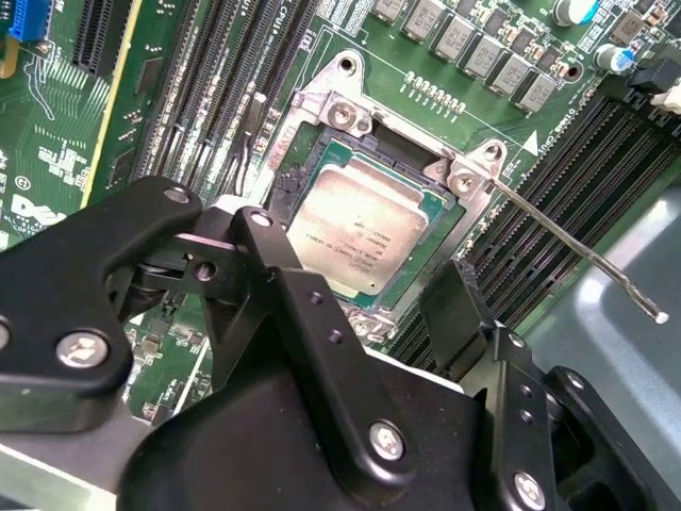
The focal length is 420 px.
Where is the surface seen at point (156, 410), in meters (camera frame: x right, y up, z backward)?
(-0.089, -0.077, -0.204)

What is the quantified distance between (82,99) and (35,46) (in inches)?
0.71

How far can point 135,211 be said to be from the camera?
0.090 meters

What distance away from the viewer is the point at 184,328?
17.9cm

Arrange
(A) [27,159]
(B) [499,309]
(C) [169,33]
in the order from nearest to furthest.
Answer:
1. (C) [169,33]
2. (A) [27,159]
3. (B) [499,309]

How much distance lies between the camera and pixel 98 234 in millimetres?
79

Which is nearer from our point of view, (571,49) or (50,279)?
(50,279)

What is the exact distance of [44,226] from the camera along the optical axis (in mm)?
155

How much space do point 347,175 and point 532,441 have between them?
0.300 ft

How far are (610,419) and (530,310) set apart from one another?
75 mm

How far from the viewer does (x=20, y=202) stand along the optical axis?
0.494 feet

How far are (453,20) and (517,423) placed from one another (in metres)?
0.104

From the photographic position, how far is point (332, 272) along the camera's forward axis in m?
0.156

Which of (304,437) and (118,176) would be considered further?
(118,176)

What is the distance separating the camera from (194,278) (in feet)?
0.343

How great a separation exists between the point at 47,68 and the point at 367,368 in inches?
5.28

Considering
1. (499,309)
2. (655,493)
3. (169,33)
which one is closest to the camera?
(655,493)

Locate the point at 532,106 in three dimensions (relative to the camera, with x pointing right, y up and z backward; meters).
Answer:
(0.059, 0.044, -0.127)

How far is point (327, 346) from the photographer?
0.244ft

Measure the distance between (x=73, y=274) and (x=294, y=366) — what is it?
40mm

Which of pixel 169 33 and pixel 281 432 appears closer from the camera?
pixel 281 432

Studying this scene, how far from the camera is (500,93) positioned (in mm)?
132

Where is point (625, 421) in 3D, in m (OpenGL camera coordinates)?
(0.089, -0.053, -0.130)
